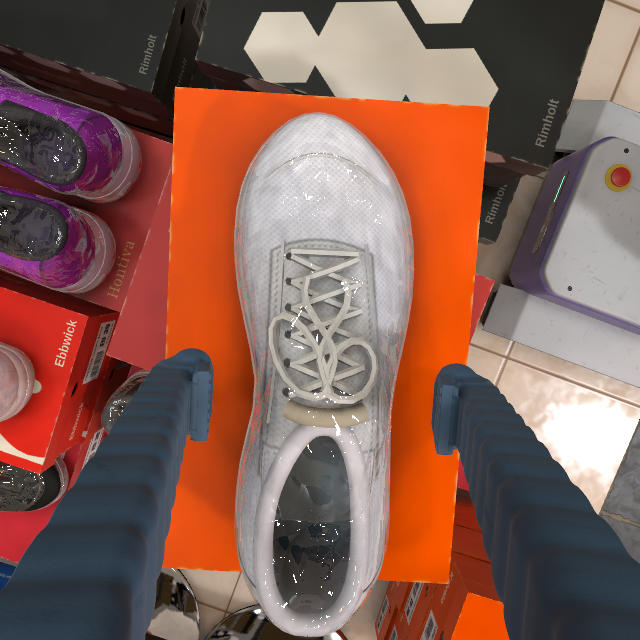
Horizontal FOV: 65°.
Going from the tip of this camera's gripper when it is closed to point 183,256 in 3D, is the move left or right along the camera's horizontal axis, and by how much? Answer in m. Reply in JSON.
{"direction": "left", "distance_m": 0.099}

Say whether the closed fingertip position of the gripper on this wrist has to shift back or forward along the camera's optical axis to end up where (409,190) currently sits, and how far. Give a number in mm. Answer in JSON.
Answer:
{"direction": "forward", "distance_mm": 56}

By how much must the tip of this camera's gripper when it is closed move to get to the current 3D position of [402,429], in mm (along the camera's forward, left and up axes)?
(70, -58, -34)

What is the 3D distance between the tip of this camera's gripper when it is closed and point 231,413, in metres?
0.098

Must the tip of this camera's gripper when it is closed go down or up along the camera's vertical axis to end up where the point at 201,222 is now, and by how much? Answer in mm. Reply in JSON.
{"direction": "up", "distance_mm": 115}

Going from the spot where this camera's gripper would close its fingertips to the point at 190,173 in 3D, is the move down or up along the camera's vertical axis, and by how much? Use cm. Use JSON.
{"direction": "up", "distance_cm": 14.8}

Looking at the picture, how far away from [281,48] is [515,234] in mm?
813

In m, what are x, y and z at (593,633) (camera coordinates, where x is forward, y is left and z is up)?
(0.081, -0.044, -0.050)

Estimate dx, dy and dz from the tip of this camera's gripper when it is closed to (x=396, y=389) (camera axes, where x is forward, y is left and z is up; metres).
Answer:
(0.068, -0.054, -0.005)

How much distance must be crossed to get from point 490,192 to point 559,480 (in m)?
0.528

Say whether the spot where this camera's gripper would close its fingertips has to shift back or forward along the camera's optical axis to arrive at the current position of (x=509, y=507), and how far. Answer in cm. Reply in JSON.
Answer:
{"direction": "back", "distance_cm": 16.6}

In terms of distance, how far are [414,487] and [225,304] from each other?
0.633ft

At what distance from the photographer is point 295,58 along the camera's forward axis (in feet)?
1.565

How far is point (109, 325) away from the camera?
68.2 cm

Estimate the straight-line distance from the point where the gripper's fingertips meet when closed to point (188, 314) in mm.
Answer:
125

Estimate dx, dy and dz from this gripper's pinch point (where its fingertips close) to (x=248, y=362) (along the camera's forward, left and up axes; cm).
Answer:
(6.6, 5.4, 1.5)

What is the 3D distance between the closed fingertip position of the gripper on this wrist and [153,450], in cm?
15.7

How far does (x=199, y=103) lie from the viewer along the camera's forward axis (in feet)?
1.148

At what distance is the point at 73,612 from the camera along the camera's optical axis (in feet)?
0.256

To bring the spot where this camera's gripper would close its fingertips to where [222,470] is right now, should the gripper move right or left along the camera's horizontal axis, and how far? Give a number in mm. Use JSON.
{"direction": "left", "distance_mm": 74}
